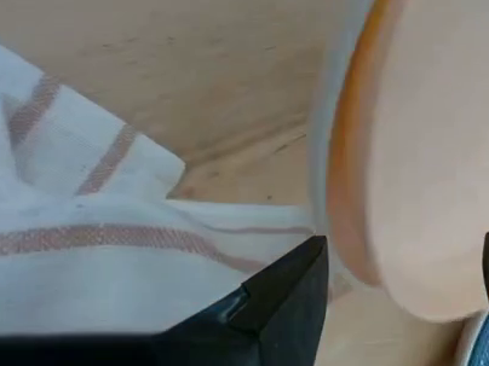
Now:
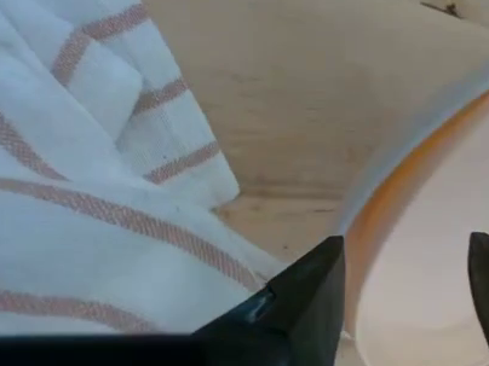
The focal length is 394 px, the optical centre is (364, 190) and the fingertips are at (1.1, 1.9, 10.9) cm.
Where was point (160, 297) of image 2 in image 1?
[113, 305]
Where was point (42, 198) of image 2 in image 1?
out of view
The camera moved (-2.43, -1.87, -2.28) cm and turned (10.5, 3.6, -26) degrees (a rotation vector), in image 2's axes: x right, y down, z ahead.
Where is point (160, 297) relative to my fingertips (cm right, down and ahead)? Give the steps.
Match in image 1: (113, 305)
Lens distortion: small
Corrected for the turn = (113, 305) rotated by (-10.5, -3.6, 26) degrees = (20, 250)
Parallax in x = 20 - 160 = -140 px
Pixels from centre = 20 - 364 = -344 px
Depth = (focal length × move right - pixels from centre × move ahead) / parallax = (394 × (-2.43) - (-344) × (-2.28)) / (-140) = (-957.42 - 784.32) / (-140) = -1741.74 / (-140) = 12.4 cm
Right of the camera = (x - centre x) × depth / focal length = (160 - 364) × 12.4 / 394 = -6.4 cm
Down from the camera = (y - centre y) × depth / focal length = (297 - 190) × 12.4 / 394 = 3.4 cm
From the fingertips = (right, down, depth) - fingertips = (-6.4, 3.4, 12.4) - (1.1, 1.9, 10.9) = (-7.5, 1.5, 1.5) cm
Between the fingers? no
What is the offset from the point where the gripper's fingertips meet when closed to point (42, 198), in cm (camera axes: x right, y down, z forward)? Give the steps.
Match in image 1: out of view, so can't triangulate
Depth ≈ 10.9 cm
Right of the camera = (x - centre x) × depth / focal length = (42 - 364) × 10.9 / 394 = -8.9 cm
Down from the camera = (y - centre y) × depth / focal length = (198 - 190) × 10.9 / 394 = 0.2 cm
From the fingertips = (right, down, depth) - fingertips = (-8.9, 0.2, 10.9) - (1.1, 1.9, 10.9) = (-10.0, -1.7, 0.0) cm
Between the fingers? no
